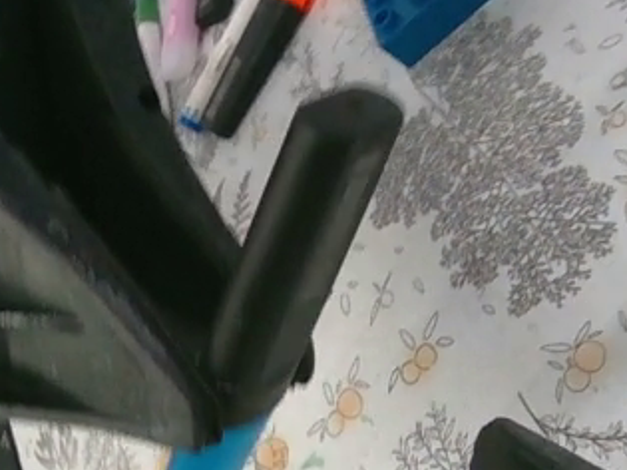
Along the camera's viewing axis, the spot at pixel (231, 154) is 43.6 cm out.
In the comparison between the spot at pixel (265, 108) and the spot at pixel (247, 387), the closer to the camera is the spot at pixel (247, 387).
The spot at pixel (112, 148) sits 21.4 cm from the camera.
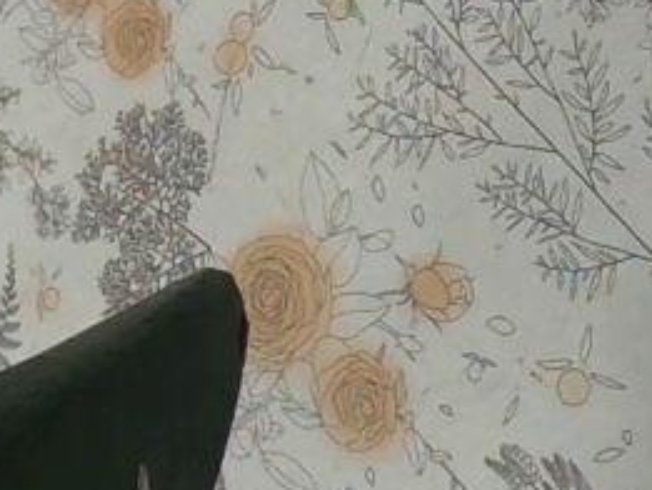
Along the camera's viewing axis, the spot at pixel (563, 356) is 27.3 cm out.
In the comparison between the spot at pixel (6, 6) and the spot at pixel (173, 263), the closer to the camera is the spot at pixel (173, 263).
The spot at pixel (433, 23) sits 30.3 cm from the camera.
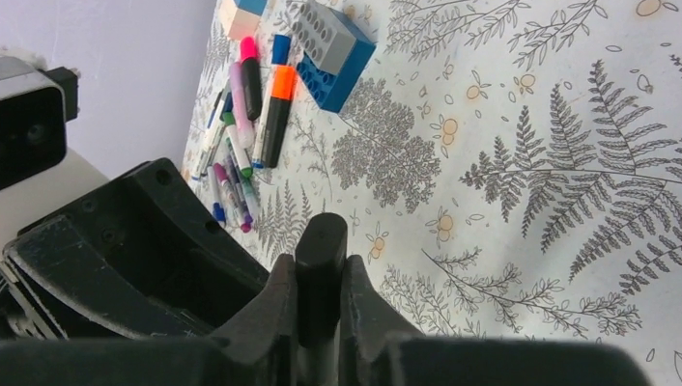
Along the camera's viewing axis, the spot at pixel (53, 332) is 15.5 cm out.
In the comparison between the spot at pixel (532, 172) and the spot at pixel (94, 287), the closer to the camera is the spot at pixel (94, 287).
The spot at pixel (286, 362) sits 8.2 cm from the camera.
